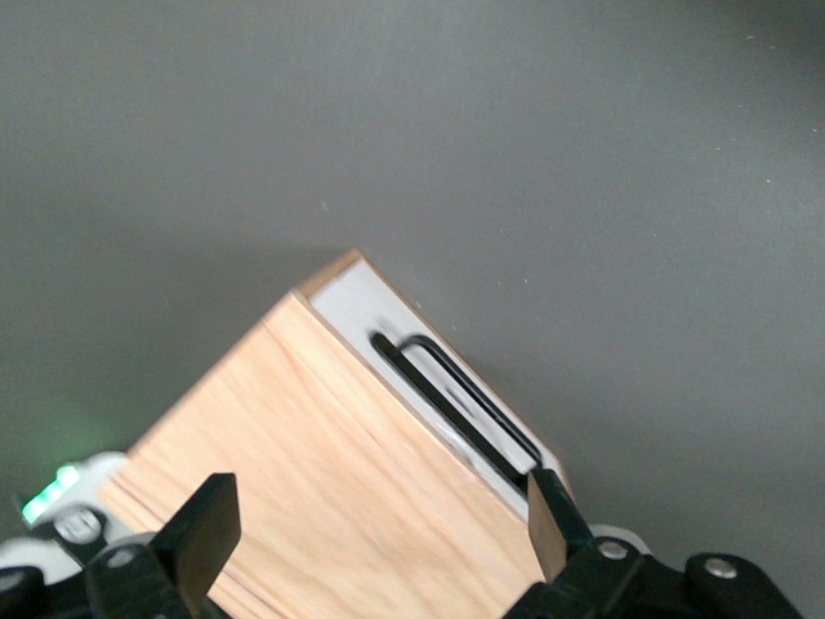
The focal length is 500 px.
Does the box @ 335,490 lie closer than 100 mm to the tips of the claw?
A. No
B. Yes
A
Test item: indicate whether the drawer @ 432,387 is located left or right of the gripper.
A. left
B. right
B
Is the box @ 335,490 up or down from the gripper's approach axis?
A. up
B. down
B
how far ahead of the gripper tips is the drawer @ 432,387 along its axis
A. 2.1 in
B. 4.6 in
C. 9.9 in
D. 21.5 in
C
